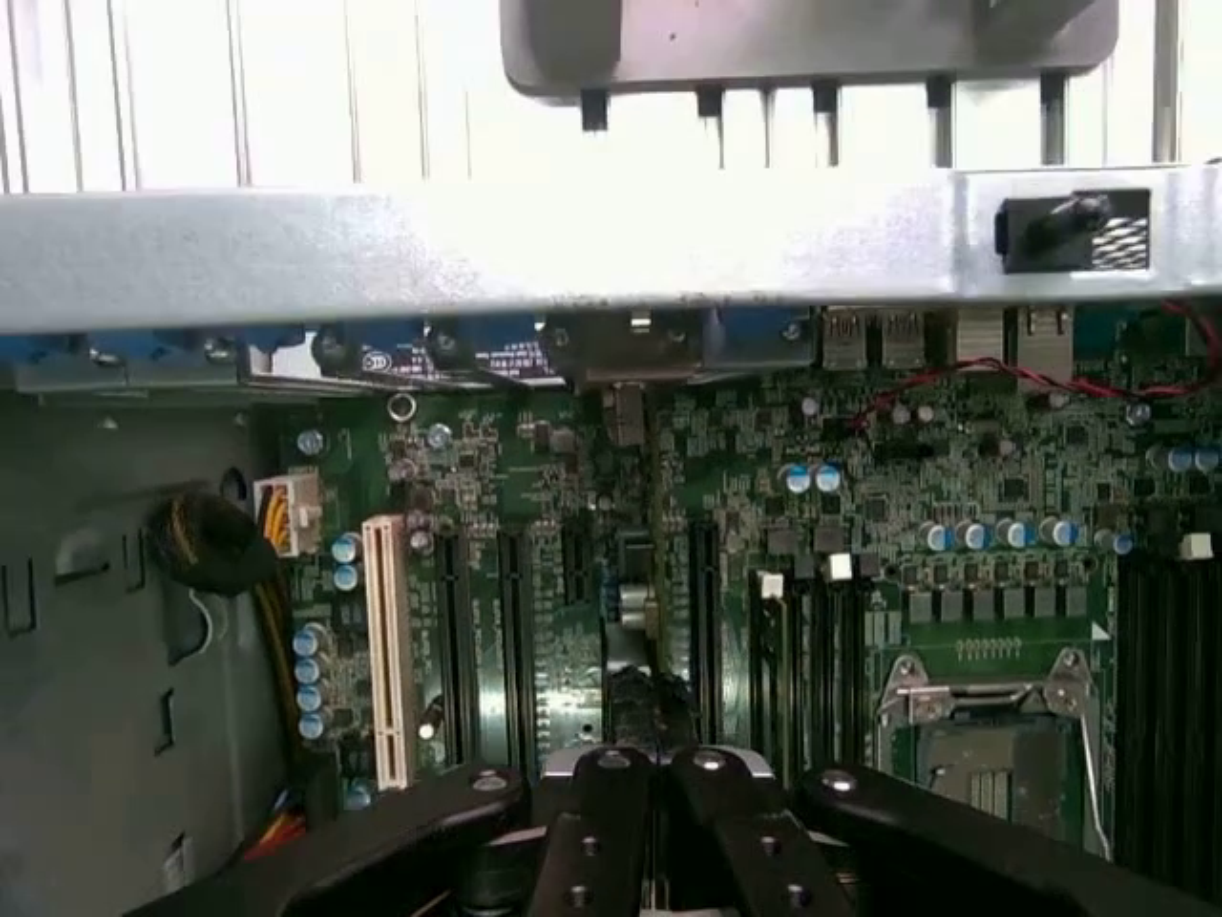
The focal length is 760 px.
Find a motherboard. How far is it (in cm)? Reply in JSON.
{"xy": [860, 554], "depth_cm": 23.0}
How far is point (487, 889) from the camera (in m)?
0.093
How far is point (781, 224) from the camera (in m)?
0.092
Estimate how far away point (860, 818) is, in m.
0.093
